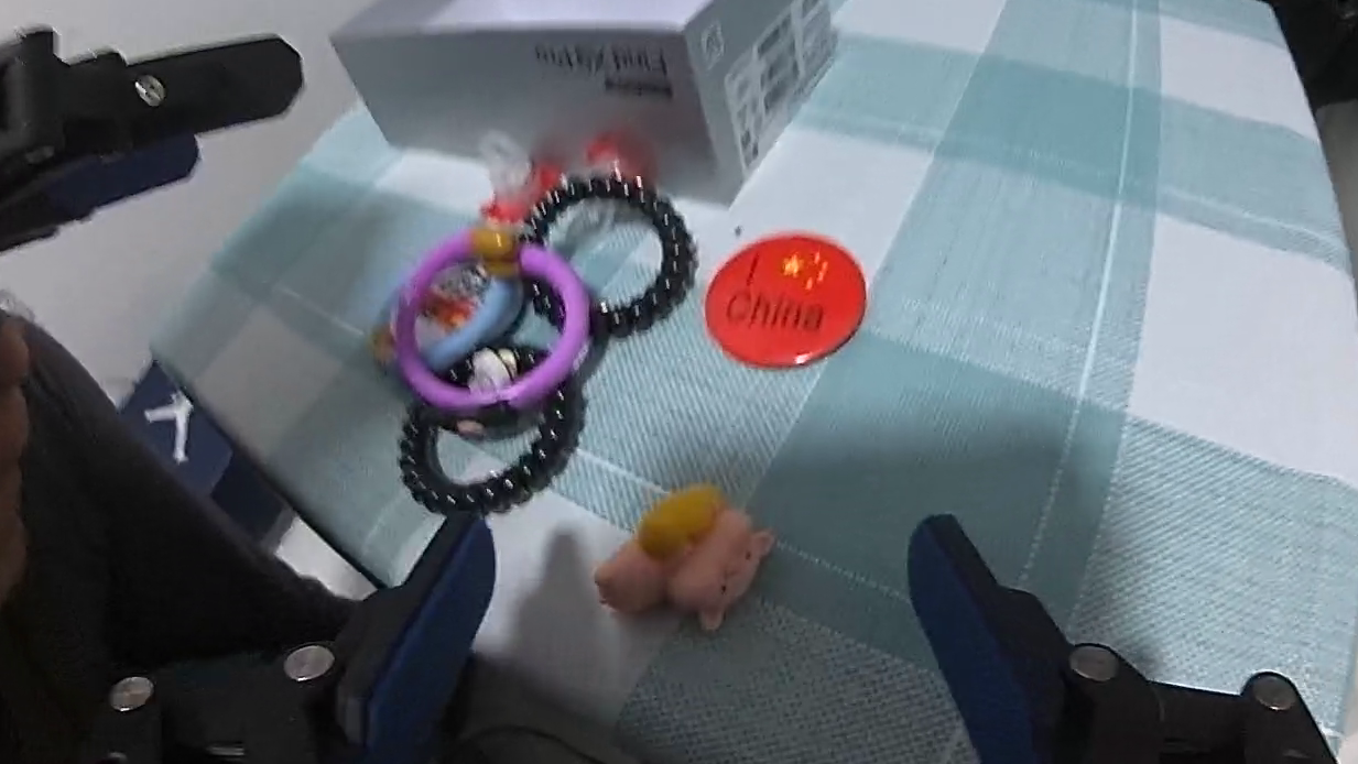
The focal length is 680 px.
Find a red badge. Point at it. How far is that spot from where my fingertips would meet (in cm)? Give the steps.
Where the fingertips would meet: at (710, 529), depth ≈ 12.9 cm
Red badge: at (788, 299), depth ≈ 17.2 cm
Ahead = object depth - fingertip depth = 17.2 - 12.9 = 4.3 cm
Right of the fingertips ≈ 2.0 cm
Down from the fingertips ≈ -4.7 cm
Total distance = sqrt(ahead^2 + right^2 + down^2) = sqrt(4.3^2 + 2.0^2 + (-4.7)^2) = 6.7 cm
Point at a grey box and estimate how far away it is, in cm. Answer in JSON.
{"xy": [684, 32], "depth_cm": 16.0}
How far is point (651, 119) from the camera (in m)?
0.193
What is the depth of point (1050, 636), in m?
0.075
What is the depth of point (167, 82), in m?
0.091
